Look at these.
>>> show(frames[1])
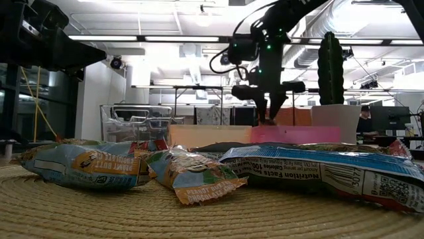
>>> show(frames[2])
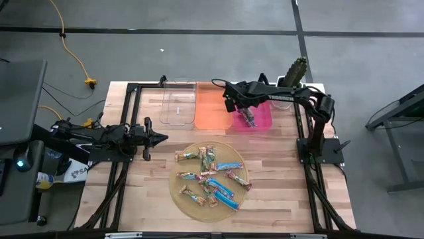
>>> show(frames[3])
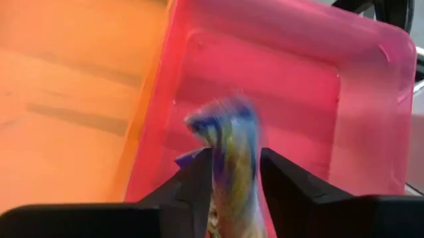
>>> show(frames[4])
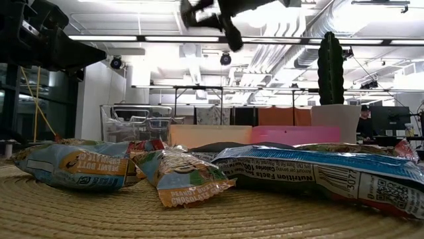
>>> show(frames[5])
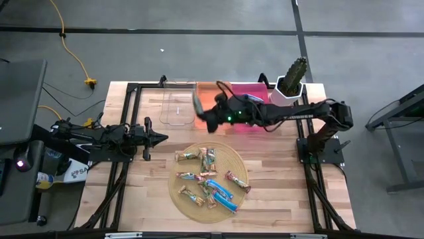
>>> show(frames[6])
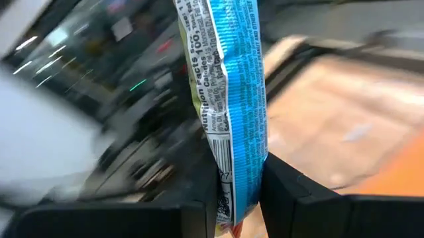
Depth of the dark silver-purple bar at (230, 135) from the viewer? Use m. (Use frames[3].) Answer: Estimated at 0.113 m.
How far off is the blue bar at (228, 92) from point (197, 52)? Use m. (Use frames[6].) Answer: That's roughly 0.018 m.
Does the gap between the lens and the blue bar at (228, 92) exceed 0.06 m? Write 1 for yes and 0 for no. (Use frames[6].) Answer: 1
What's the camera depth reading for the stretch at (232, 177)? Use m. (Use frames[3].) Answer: That's 0.110 m.
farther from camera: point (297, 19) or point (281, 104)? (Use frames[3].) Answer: That's point (281, 104).
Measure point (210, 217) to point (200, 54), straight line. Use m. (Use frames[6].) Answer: Best guess: 0.057 m.
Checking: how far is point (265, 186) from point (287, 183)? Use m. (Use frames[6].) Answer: Estimated: 0.017 m.
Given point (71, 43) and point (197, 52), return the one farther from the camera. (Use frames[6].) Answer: Looks like point (71, 43).
